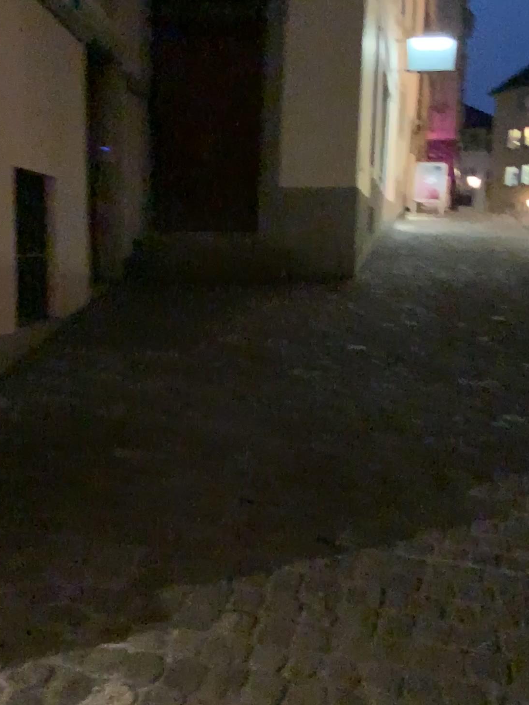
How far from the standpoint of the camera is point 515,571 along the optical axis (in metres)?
2.34

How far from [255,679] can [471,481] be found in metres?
1.37

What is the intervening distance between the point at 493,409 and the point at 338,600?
71.7 inches

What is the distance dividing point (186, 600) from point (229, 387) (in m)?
1.88

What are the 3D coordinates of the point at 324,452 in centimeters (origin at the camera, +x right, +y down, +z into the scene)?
(25, 41, 319)

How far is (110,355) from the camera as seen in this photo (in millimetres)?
4475

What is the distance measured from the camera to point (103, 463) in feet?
9.98

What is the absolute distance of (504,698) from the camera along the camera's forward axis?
1831mm

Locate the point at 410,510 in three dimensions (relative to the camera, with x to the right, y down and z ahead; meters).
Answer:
(0.51, 0.55, 2.71)

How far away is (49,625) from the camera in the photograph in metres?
2.05

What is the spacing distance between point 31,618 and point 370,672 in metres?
0.91

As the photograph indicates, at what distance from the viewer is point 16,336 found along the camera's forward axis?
4.73 meters

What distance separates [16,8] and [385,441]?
11.1 ft

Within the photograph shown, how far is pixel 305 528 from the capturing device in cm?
258

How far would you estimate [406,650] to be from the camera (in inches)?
77.9

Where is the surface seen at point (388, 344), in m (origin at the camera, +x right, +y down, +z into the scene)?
(0.78, -0.05, 4.82)

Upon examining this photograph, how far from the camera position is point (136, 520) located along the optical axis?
2.61 meters
